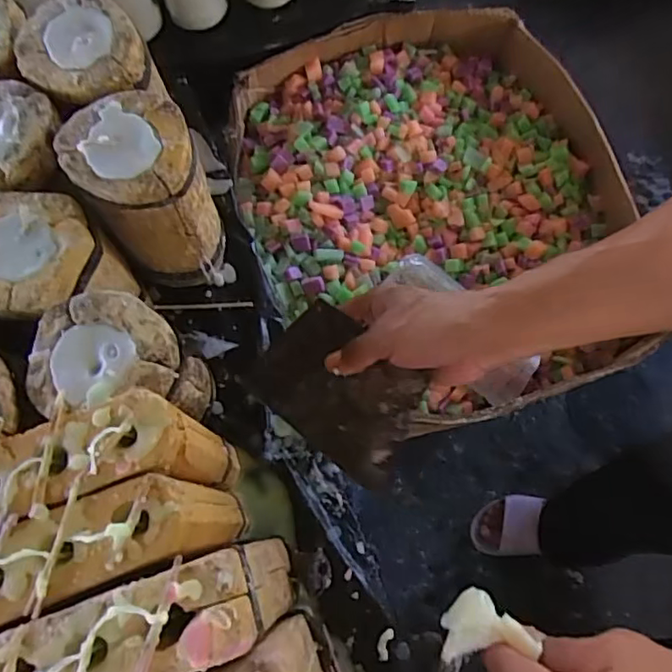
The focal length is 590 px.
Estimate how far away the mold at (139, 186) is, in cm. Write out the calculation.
Endpoints: (109, 94), (192, 282)
True size ~ 16.8 cm
Size in pixels = sqrt((192 - 109)**2 + (282 - 94)**2) = 206 px
Depth = focal length * true size / size in pixels = 590 * 16.8 / 206 = 48.1 cm
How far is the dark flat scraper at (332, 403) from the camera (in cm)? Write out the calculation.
Endpoints: (271, 342), (402, 439)
True size ~ 12.8 cm
Size in pixels = sqrt((402 - 271)**2 + (439 - 342)**2) = 163 px
Depth = focal length * true size / size in pixels = 590 * 12.8 / 163 = 46.3 cm
